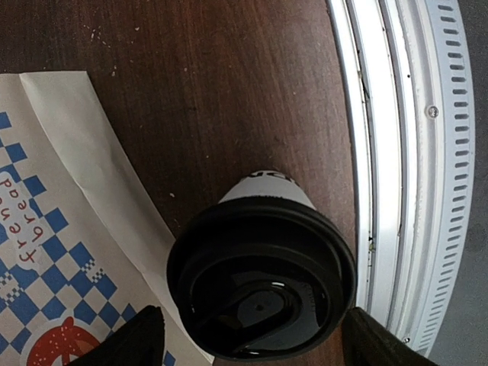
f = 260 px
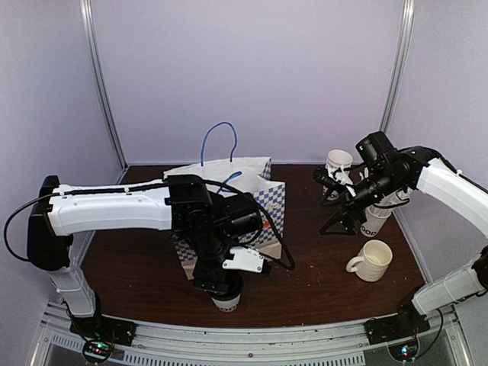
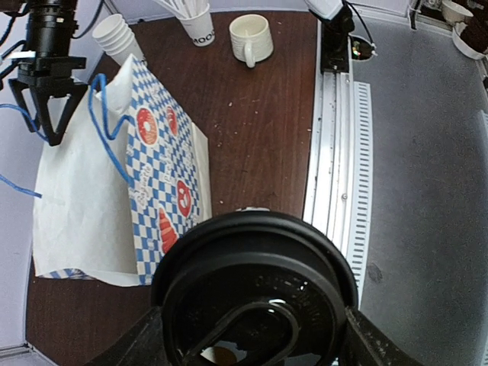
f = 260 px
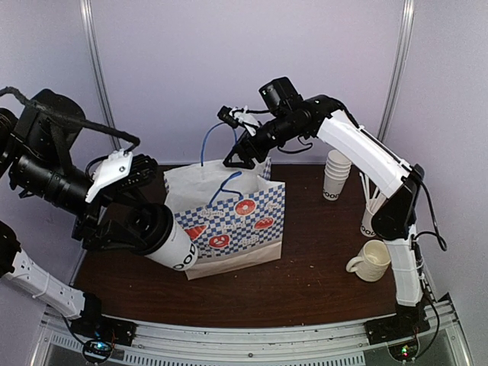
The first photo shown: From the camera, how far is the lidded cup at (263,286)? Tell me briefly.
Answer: It's 9.3 cm away.
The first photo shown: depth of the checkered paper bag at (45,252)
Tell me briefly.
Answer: Somewhere near 9.8 cm.
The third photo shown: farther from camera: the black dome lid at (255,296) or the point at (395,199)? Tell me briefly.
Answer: The point at (395,199) sits farther back.
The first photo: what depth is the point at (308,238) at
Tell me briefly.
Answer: 9.3 cm, roughly.
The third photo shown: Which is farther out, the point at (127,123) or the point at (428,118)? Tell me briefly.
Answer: The point at (428,118) is farther.
